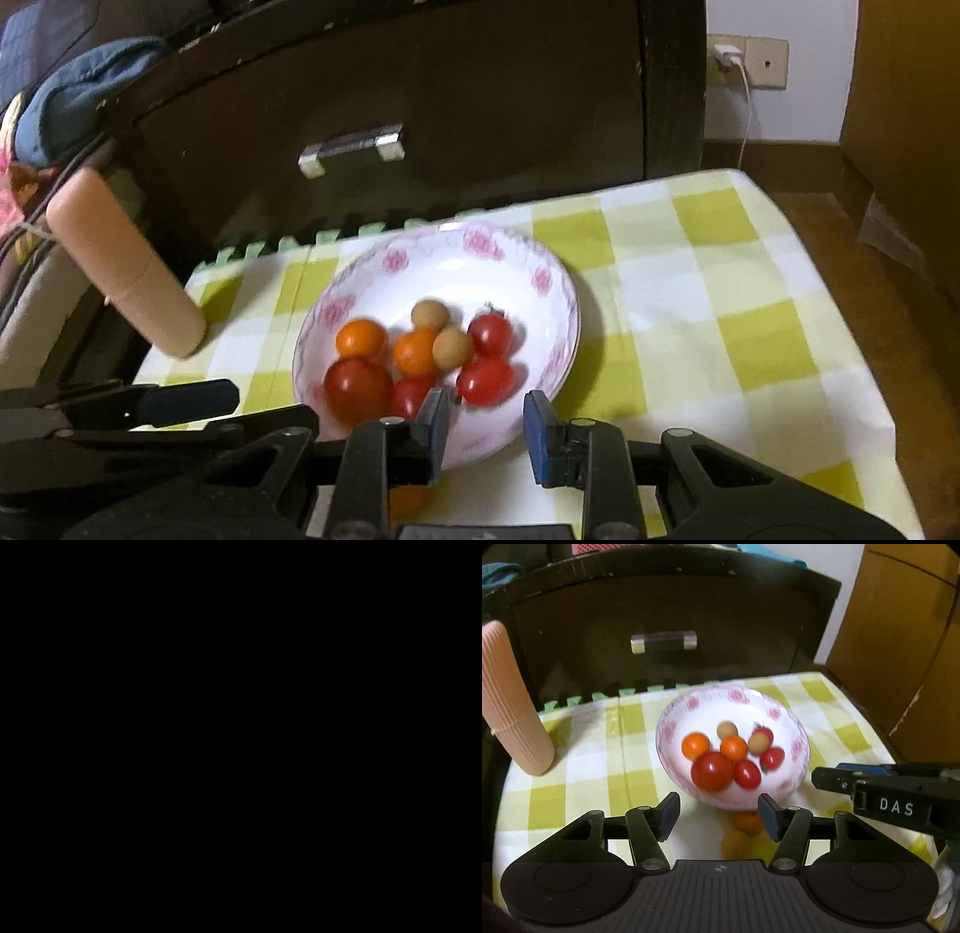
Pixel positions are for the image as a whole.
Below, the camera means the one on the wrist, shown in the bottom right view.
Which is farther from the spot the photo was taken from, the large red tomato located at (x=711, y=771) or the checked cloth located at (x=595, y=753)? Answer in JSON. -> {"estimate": "checked cloth"}
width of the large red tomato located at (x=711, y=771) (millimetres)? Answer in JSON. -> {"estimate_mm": 40}
